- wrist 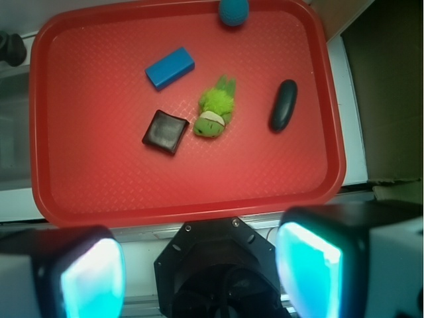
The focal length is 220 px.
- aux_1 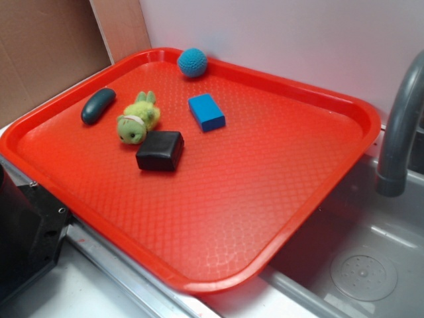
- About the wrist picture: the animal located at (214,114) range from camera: 10 inches
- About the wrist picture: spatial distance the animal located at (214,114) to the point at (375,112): 8 inches
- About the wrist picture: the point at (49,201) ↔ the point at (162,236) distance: 6 inches
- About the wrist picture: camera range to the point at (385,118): 10 inches
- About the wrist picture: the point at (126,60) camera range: 11 inches
